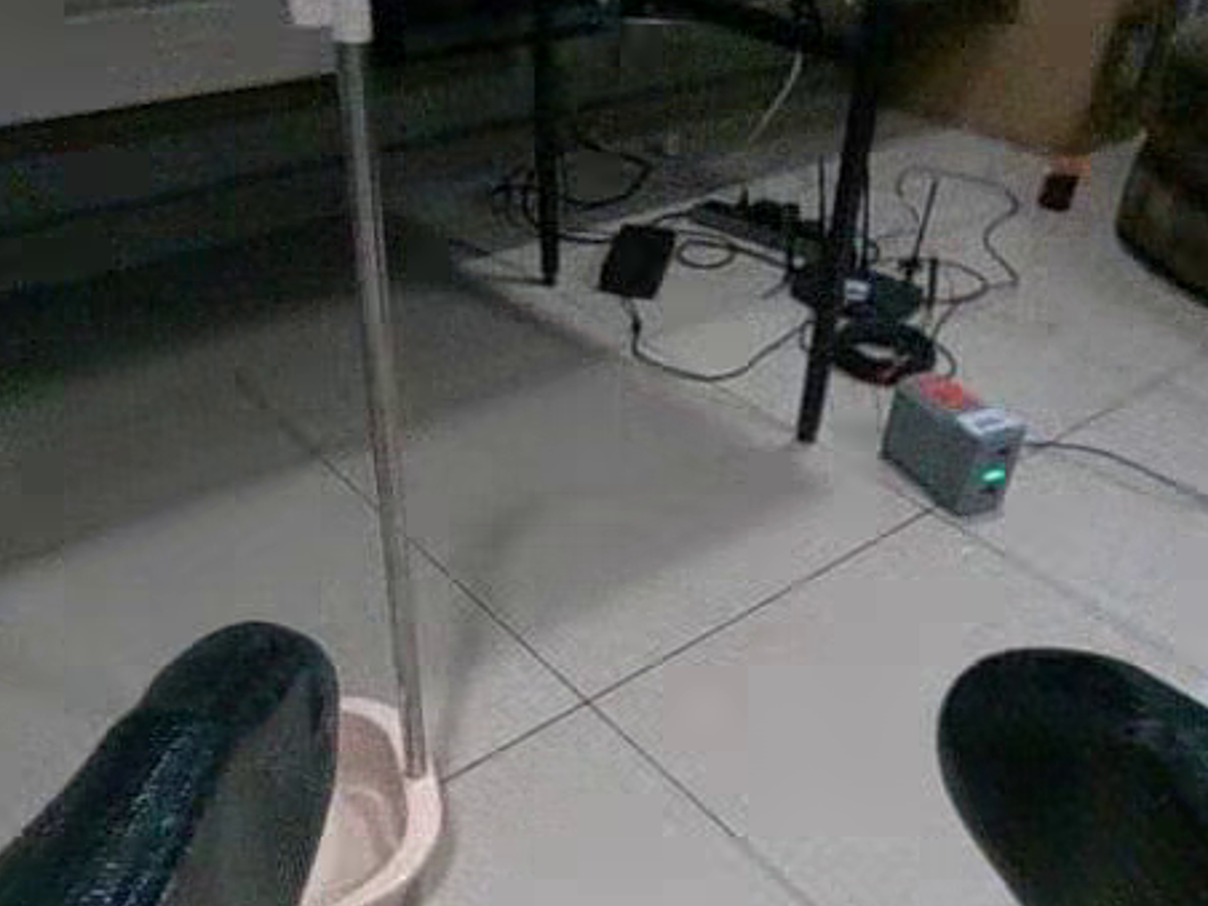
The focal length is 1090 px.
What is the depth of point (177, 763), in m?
0.072
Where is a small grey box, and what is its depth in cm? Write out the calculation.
Location: (960, 442)
Edge pixels: (892, 403), (1008, 484)
Apparent span = sqrt((1008 - 892)**2 + (484 - 403)**2) = 141 px
Actual span ~ 16.4 cm
Depth = focal length * actual span / apparent span = 1090 * 16.4 / 141 = 126.8 cm
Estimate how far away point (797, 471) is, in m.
1.286
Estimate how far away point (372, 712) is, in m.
0.881
